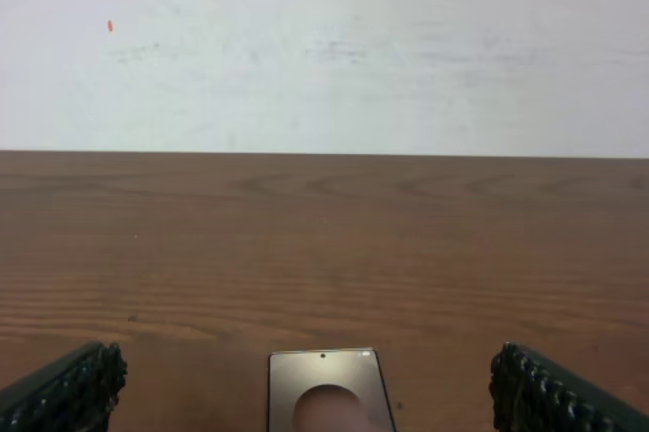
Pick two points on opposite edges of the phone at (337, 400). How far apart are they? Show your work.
Physical span ≈ 7.8 cm
Edges: (268, 400), (388, 400)
Span in pixels = 388 − 268 = 120 px
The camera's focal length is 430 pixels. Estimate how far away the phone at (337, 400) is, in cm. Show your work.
Depth = focal length × physical span / span in pixels = 430 × 7.8 / 120 = 27.9 cm
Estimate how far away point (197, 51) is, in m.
0.54
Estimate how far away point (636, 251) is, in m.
0.44
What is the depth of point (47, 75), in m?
0.54
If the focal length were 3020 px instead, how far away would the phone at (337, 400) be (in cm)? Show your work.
Depth = focal length × physical span / span in pixels = 3020 × 7.8 / 120 = 196.3 cm
